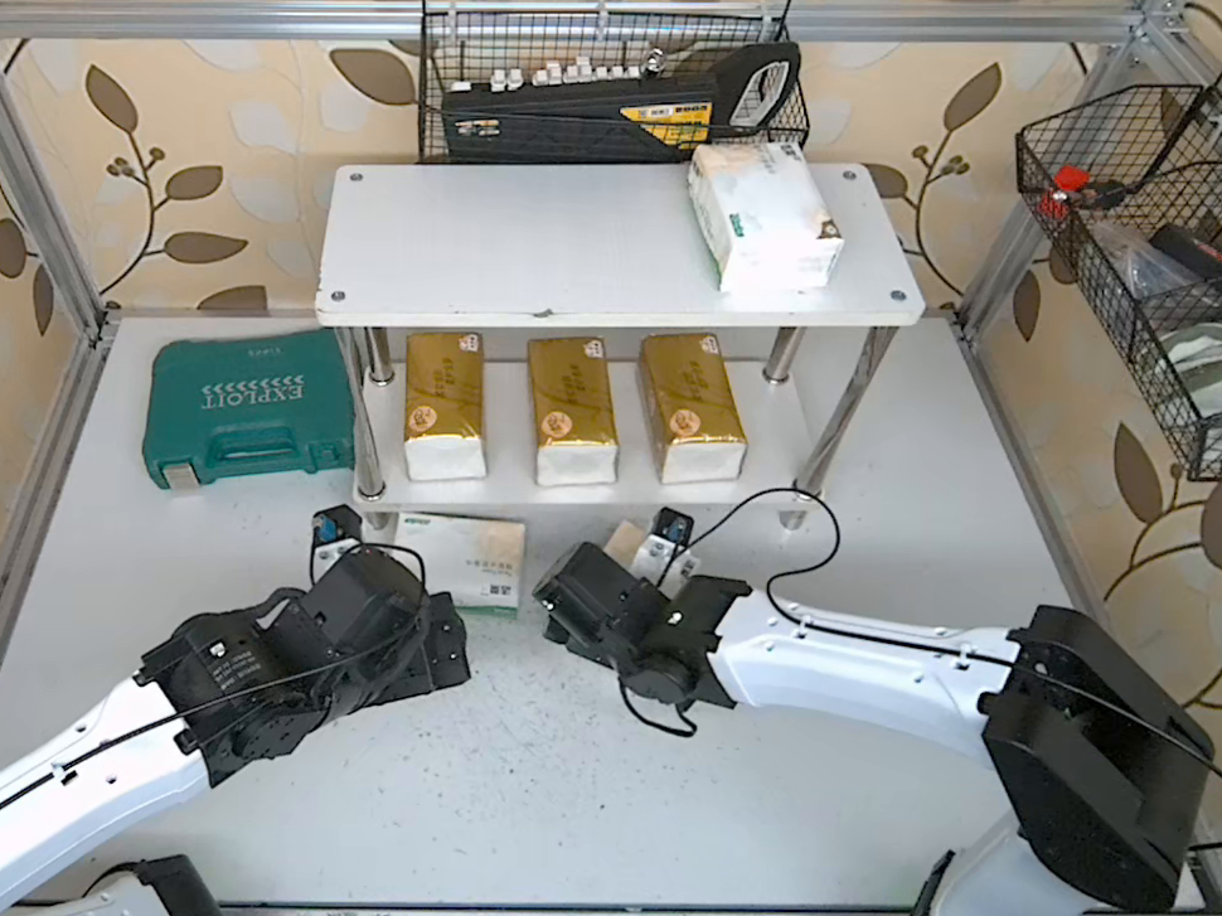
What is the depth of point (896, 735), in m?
0.52
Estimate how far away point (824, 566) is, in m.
0.68
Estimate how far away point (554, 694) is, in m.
0.91
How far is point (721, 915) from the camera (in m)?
0.78
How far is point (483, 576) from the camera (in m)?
0.93
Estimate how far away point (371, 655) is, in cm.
57.1
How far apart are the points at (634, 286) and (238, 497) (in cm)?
53.5
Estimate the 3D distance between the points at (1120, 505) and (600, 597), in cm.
68.4
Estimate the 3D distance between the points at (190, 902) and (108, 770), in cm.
26.4
